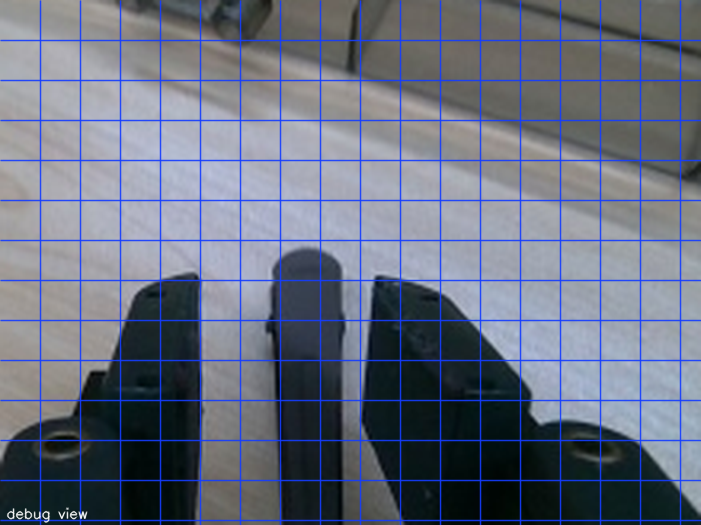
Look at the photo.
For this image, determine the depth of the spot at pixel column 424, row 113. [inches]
6.2 inches
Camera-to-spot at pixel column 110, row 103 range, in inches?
6.1 inches
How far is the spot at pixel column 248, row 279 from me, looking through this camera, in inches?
5.4 inches
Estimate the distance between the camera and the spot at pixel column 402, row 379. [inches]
3.5 inches
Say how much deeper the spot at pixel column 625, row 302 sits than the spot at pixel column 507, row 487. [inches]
2.6 inches
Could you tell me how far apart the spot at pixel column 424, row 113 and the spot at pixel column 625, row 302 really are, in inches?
2.2 inches
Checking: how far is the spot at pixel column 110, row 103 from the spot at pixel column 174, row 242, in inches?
1.6 inches
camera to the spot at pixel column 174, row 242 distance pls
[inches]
5.5 inches
